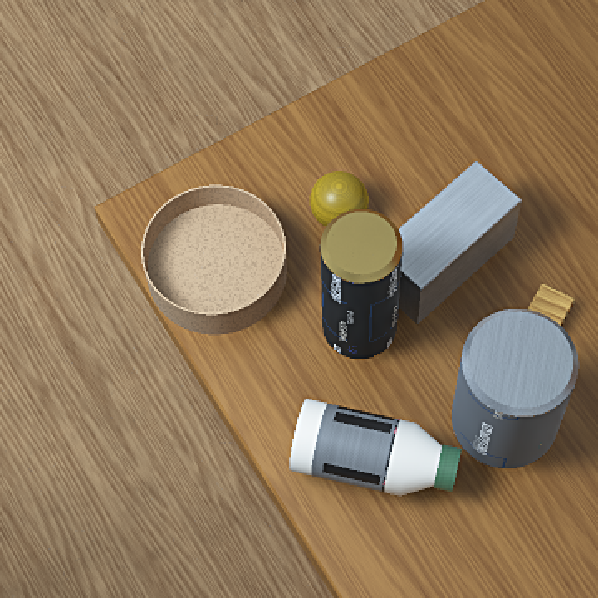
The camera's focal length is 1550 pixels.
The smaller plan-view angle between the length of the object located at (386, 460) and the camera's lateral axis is 14 deg.
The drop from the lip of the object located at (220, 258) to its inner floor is 2.7 centimetres.
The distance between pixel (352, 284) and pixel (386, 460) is 12.2 centimetres.
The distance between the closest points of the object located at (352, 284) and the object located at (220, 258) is 3.5 centimetres.
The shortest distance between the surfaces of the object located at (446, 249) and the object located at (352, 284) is 0.4 centimetres.
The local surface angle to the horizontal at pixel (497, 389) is 1 deg.
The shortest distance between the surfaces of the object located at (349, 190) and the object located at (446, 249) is 3.8 centimetres.
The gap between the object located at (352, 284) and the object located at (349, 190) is 4.5 centimetres.
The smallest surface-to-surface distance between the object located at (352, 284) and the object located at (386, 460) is 4.6 centimetres.
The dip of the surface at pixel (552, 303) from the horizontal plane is 0 deg.
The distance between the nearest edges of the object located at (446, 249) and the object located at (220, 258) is 6.4 centimetres.
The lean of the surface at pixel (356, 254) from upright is 90 deg.
